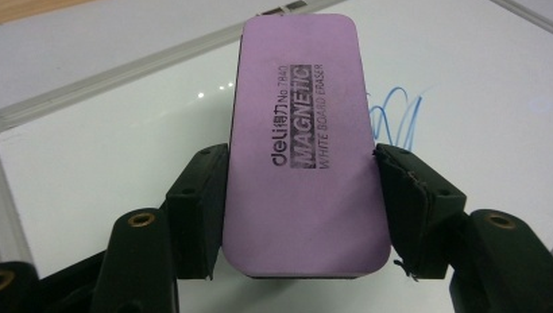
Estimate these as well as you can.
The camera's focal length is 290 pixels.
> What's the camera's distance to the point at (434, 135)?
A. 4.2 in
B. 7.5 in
B
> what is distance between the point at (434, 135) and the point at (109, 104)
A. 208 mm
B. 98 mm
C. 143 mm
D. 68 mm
A
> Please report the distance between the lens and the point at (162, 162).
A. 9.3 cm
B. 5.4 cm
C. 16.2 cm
C
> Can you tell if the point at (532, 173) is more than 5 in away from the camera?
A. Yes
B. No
A
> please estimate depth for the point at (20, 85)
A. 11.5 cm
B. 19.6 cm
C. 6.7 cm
B
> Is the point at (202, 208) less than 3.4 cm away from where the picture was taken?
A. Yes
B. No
B
